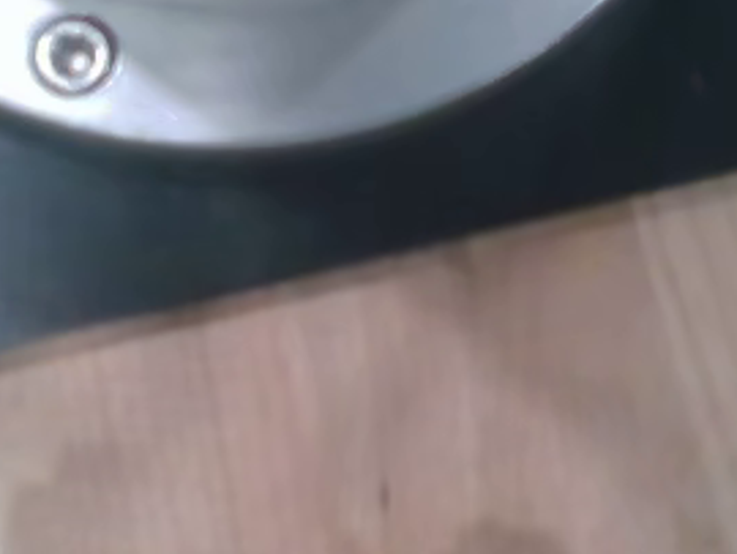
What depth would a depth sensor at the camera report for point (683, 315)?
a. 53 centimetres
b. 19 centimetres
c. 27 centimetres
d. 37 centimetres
b. 19 centimetres
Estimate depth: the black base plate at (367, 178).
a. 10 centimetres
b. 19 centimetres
b. 19 centimetres
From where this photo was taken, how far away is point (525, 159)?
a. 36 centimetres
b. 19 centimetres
b. 19 centimetres
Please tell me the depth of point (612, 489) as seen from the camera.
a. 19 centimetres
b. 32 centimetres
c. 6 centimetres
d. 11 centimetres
a. 19 centimetres
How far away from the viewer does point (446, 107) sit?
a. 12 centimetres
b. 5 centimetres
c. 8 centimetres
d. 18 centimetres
d. 18 centimetres
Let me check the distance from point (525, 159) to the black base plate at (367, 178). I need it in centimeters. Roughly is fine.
2 centimetres.
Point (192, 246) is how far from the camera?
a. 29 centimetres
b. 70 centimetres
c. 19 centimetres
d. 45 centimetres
c. 19 centimetres
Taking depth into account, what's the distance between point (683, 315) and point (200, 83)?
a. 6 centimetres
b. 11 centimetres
a. 6 centimetres
